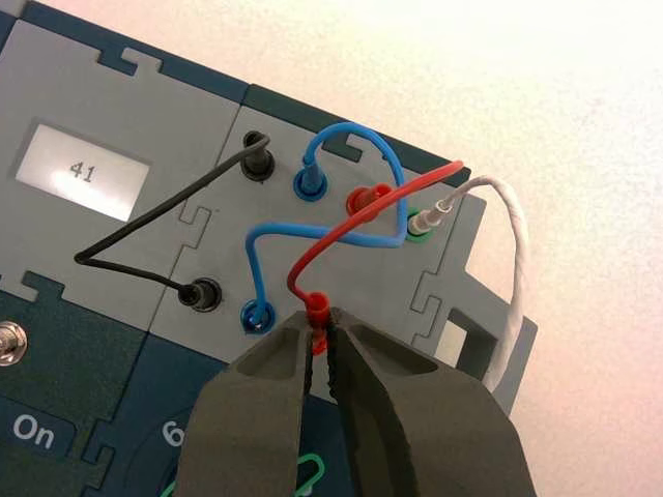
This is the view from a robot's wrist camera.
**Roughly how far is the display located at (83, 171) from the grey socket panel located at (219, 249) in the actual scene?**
2.6 inches

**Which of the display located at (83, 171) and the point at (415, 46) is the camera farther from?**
The point at (415, 46)

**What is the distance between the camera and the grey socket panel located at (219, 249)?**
7.0 inches

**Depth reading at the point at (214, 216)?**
7.0 inches

